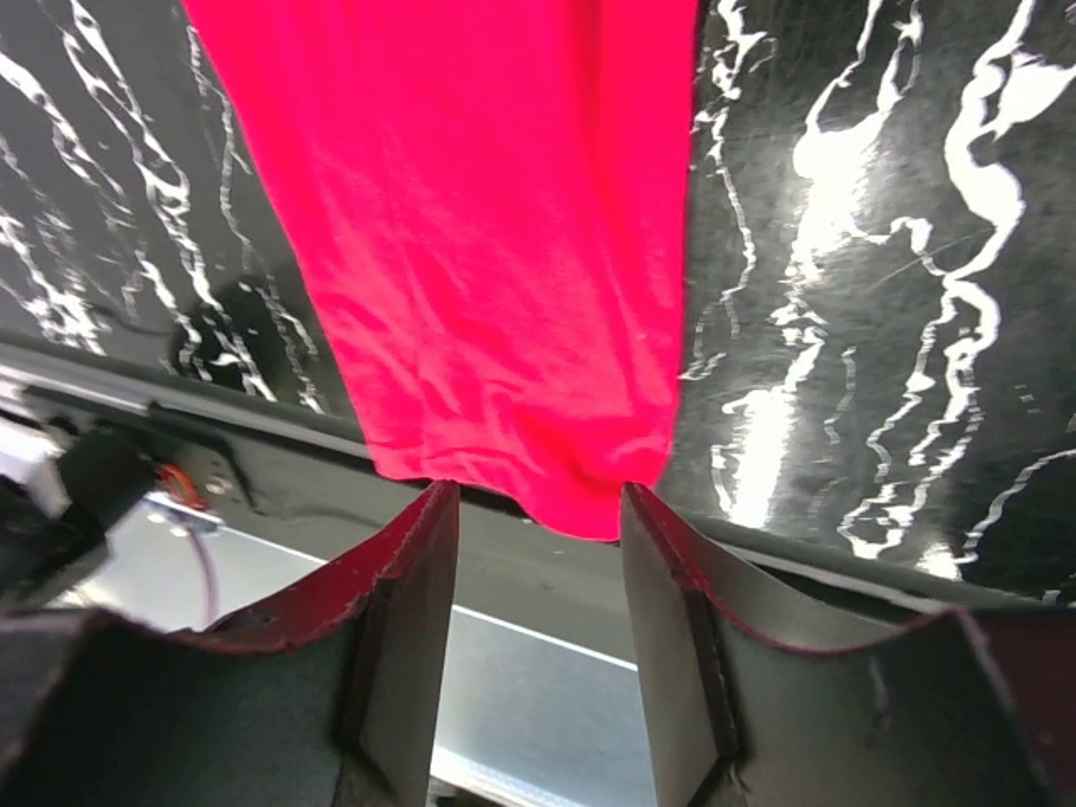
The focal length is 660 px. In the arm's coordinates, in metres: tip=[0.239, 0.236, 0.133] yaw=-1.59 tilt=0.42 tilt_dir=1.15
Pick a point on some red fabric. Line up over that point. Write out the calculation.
Red fabric: at (473, 163)
Going straight down, the gripper lands at: (664, 266)
Gap right in the image: about -0.072 m
Gap up in the image: about 0.028 m
Image right, in the arm's axes = (cos(yaw), sin(yaw)) = (cos(-1.59), sin(-1.59)) = (-0.019, -1.000)
Image up, in the arm's axes = (-sin(yaw), cos(yaw)) = (1.000, -0.019)
Move = gap right * image right + gap up * image up = -0.072 * (-0.019, -1.000) + 0.028 * (1.000, -0.019) = (0.029, 0.071) m
Goal = tip + move = (0.239, 0.236) + (0.029, 0.071) = (0.268, 0.307) m
Distance to move = sqrt(0.029^2 + 0.071^2) = 0.077 m
Lined up before the move (within 0.02 m)? 0.077 >= 0.02, so no
